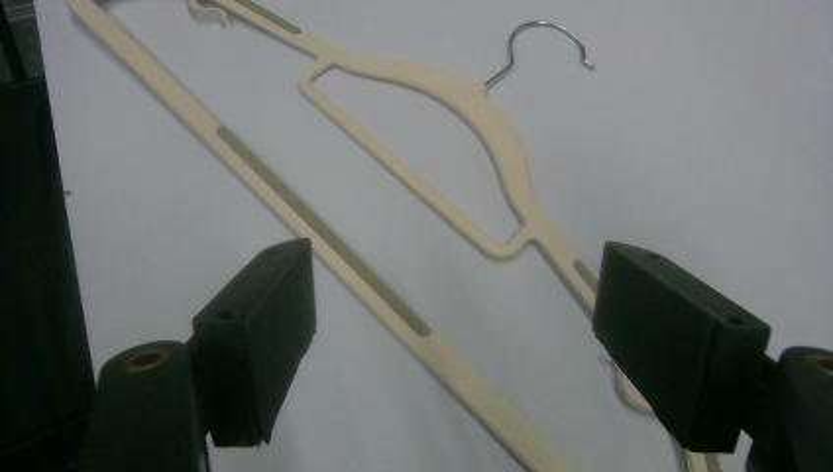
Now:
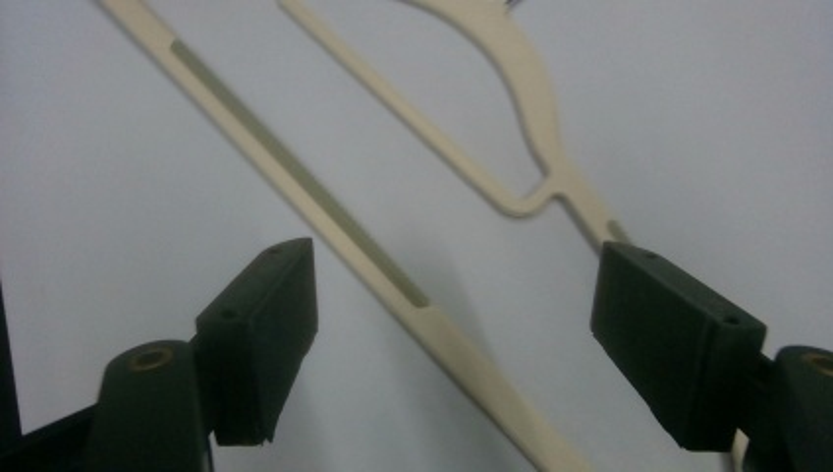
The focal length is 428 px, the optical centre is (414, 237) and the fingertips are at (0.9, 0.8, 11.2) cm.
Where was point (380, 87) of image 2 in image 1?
[382, 155]
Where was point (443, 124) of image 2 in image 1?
[435, 184]
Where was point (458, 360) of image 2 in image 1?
[459, 381]
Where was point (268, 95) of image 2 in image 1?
[293, 165]
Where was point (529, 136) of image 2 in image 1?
[507, 193]
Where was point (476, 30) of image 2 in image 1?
[461, 107]
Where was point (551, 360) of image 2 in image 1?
[536, 379]
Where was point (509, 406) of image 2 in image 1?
[502, 417]
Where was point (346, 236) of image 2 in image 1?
[356, 275]
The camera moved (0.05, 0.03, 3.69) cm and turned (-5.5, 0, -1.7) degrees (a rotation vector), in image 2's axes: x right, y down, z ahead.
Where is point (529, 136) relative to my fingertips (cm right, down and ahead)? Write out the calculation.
Same point in image 1: (507, 193)
Lens distortion: small
With the camera's turn undone = (507, 193) rotated by (5.5, 0, 1.7) degrees = (510, 154)
Parallax in x = 510 - 529 = -19 px
Pixels from centre = 510 - 414 = 96 px
Depth = (focal length * move right - pixels from centre * move ahead) / parallax = (428 * 0.05 - 96 * 3.69) / (-19) = (21.4 - 354.24) / (-19) = -332.84 / (-19) = 17.5 cm
Right of the camera = (x - centre x) * depth / focal length = (529 - 414) * 17.5 / 428 = 4.7 cm
Down from the camera = (y - centre y) * depth / focal length = (136 - 237) * 17.5 / 428 = -4.1 cm
From the fingertips = (right, down, depth) - fingertips = (4.7, -4.1, 17.5) - (0.9, 0.8, 11.2) = (3.8, -4.9, 6.3) cm
Would closing now pinch that exact spot? no
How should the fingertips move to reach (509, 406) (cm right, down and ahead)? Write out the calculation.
Same point in image 1: (502, 417)
Lens distortion: small
With the camera's turn undone = (502, 417) rotated by (5.5, 0, 1.7) degrees = (494, 373)
Parallax in y = 373 - 406 = -33 px
Pixels from centre = 373 - 237 = 136 px
Depth = (focal length * move down - pixels from centre * move ahead) / parallax = (428 * 0.03 - 136 * 3.69) / (-33) = (12.84 - 501.84) / (-33) = -489 / (-33) = 14.8 cm
Right of the camera = (x - centre x) * depth / focal length = (509 - 414) * 14.8 / 428 = 3.3 cm
Down from the camera = (y - centre y) * depth / focal length = (406 - 237) * 14.8 / 428 = 5.8 cm
From the fingertips = (right, down, depth) - fingertips = (3.3, 5.8, 14.8) - (0.9, 0.8, 11.2) = (2.4, 5.0, 3.6) cm
Would closing now pinch that exact spot? no
